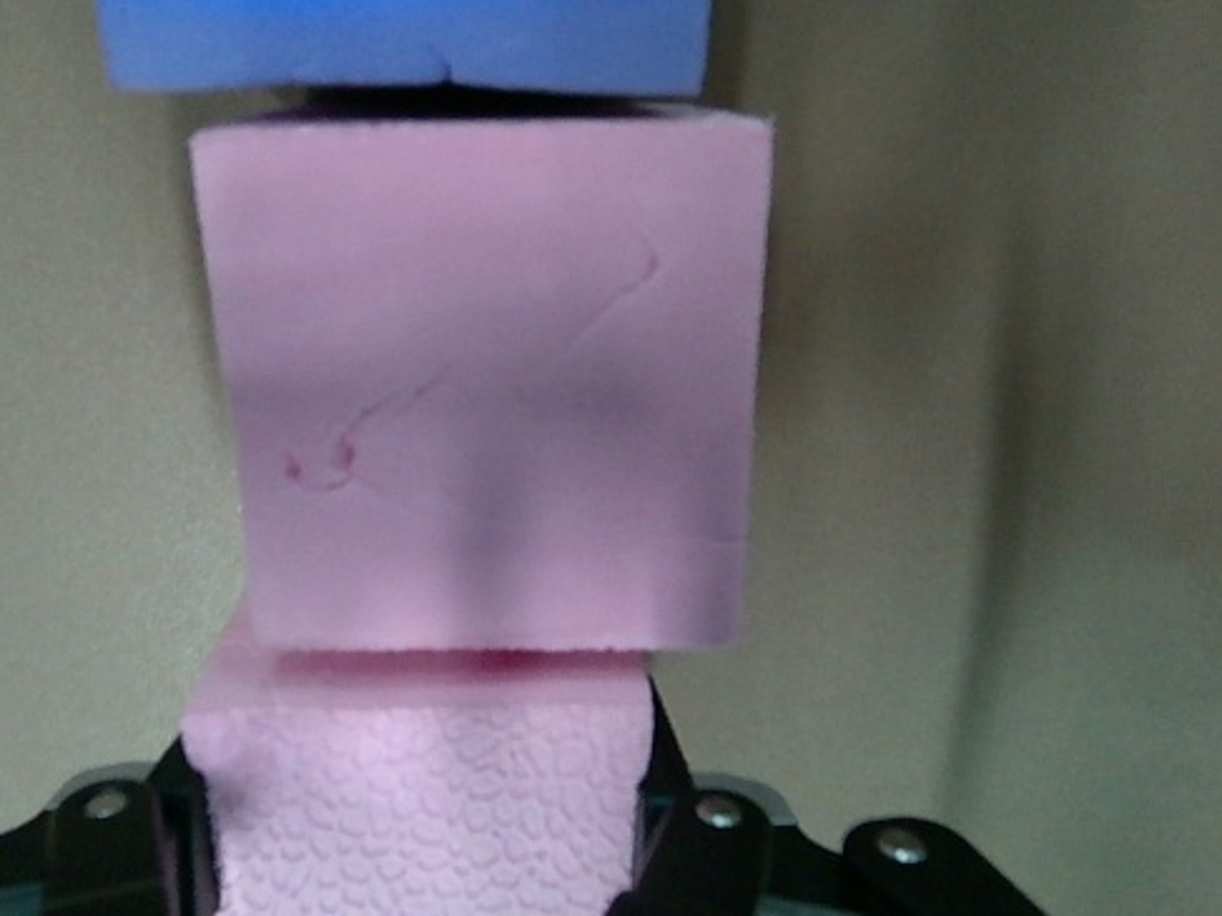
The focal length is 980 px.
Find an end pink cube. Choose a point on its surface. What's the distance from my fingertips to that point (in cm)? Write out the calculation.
Where the fingertips would meet: at (438, 747), depth ~ 16.4 cm
End pink cube: at (420, 819), depth ~ 12.0 cm
Forward = object depth - fingertip depth = 12.0 - 16.4 = -4.4 cm
Right of the fingertips ~ 0.0 cm
Down from the fingertips ~ -0.8 cm
Distance = sqrt(forward**2 + right**2 + down**2) = sqrt((-4.4)**2 + 0.0**2 + (-0.8)**2) = 4.5 cm
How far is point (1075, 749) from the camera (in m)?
0.194
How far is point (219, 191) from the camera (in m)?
0.100
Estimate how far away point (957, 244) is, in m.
0.160
